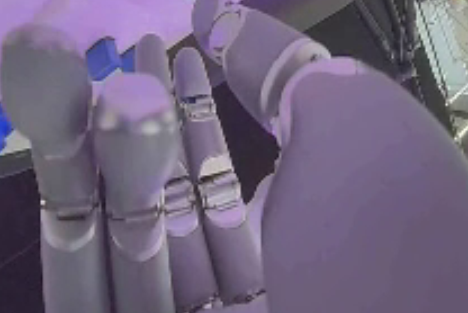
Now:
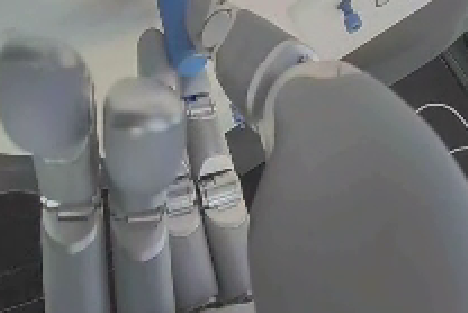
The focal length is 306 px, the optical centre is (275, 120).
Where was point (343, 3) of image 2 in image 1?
out of view
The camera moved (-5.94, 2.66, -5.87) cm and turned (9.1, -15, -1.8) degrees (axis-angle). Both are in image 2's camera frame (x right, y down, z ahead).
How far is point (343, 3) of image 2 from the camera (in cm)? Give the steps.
Match in image 1: out of view, so can't triangulate
Depth ≈ 22.8 cm
